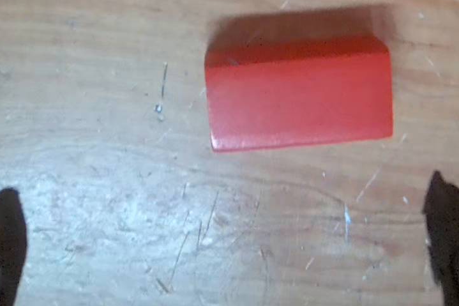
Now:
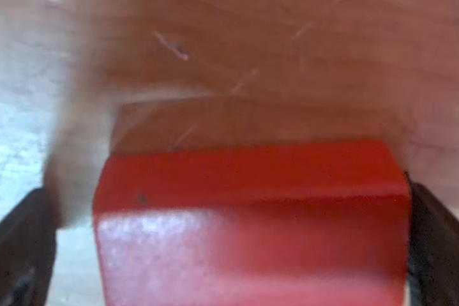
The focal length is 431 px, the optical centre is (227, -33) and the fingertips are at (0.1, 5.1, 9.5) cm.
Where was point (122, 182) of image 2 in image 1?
[217, 61]
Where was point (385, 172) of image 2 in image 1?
[375, 48]
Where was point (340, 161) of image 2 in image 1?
[348, 44]
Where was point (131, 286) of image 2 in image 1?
[227, 119]
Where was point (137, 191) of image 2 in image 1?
[228, 60]
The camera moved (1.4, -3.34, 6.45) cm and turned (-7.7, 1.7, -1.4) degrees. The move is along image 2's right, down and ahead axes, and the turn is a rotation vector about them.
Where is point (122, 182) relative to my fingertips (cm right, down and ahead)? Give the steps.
Same point in image 1: (217, 61)
Lens distortion: small
Corrected for the turn = (217, 61) rotated by (7.7, -1.7, 1.4) degrees = (203, 1)
Shift in y = 1 - 182 = -181 px
Pixels from centre = 1 - (-33) = 34 px
Depth = (focal length * move down - pixels from centre * move ahead) / shift = (431 * (-3.34) - 34 * 6.45) / (-181) = (-1439.54 - 219.3) / (-181) = -1658.84 / (-181) = 9.2 cm
Right of the camera ~ -2.3 cm
Down from the camera ~ 4.3 cm
From the fingertips = (right, down, depth) - fingertips = (-2.3, 4.3, 9.2) - (0.1, 5.1, 9.5) = (-2.4, -0.8, -0.3) cm
Between the fingers? maybe
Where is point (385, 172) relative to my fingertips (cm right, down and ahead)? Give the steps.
Same point in image 1: (375, 48)
Lens distortion: small
Corrected for the turn = (375, 48) rotated by (7.7, -1.7, 1.4) degrees = (357, -8)
Shift in y = -8 - 172 = -180 px
Pixels from centre = -8 - (-33) = 25 px
Depth = (focal length * move down - pixels from centre * move ahead) / shift = (431 * (-3.34) - 25 * 6.45) / (-180) = (-1439.54 - 161.25) / (-180) = -1600.79 / (-180) = 8.9 cm
Right of the camera ~ 3.3 cm
Down from the camera ~ 3.9 cm
From the fingertips = (right, down, depth) - fingertips = (3.3, 3.9, 8.9) - (0.1, 5.1, 9.5) = (3.2, -1.2, -0.6) cm
Between the fingers? maybe
